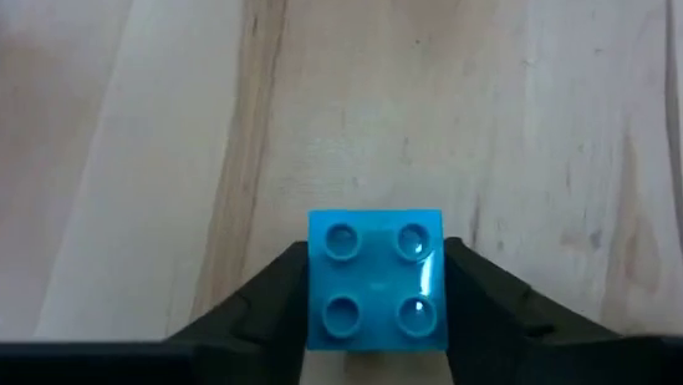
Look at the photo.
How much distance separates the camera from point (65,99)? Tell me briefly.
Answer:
It's about 12.6 cm away.
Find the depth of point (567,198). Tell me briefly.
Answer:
It's 11.4 cm away.
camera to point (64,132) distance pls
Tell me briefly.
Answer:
Looks like 12.4 cm.
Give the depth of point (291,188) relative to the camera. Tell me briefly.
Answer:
The depth is 11.8 cm.
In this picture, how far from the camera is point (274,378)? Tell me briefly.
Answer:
It's about 6.9 cm away.
